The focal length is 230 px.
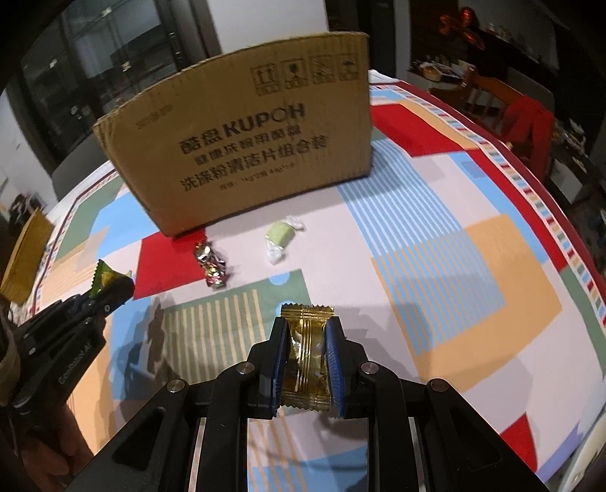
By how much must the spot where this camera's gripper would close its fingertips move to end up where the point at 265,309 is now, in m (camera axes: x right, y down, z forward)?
(-0.032, 0.001, 0.045)

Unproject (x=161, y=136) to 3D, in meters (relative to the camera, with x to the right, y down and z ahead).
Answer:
(-0.112, -0.097, 0.136)

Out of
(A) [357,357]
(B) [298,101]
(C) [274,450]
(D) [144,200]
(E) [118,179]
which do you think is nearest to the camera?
(A) [357,357]

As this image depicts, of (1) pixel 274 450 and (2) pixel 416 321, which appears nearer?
(1) pixel 274 450

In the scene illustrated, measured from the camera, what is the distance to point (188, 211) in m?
0.20

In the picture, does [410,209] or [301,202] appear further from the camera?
[301,202]

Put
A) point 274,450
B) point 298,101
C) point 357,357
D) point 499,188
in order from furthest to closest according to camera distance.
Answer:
1. point 499,188
2. point 298,101
3. point 274,450
4. point 357,357

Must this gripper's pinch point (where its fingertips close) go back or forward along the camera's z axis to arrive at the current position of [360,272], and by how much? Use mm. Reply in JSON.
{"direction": "forward", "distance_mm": 51}

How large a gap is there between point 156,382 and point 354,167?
272mm

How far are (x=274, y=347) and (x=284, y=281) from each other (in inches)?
3.76

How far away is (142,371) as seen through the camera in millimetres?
155

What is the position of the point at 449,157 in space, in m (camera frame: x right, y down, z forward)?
(0.188, -0.136, 0.245)

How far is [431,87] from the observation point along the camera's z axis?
1437mm

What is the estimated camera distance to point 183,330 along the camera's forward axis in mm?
173

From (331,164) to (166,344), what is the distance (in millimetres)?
223

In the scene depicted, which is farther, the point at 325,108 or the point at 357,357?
the point at 325,108

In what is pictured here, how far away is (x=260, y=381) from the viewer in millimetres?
74

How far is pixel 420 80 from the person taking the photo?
4.967ft

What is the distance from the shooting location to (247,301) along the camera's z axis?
0.18m

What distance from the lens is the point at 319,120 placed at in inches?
6.59

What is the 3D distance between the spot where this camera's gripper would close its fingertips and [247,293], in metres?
0.07

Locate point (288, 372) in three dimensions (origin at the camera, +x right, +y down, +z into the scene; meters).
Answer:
(-0.009, 0.055, 0.106)

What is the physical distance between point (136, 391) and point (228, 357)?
10.7cm

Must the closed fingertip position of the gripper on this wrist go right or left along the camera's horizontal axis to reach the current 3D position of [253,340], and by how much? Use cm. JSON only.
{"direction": "left", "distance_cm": 4.1}

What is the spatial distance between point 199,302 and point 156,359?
0.07 metres

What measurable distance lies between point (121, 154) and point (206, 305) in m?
0.15

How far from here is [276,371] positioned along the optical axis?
0.08 m
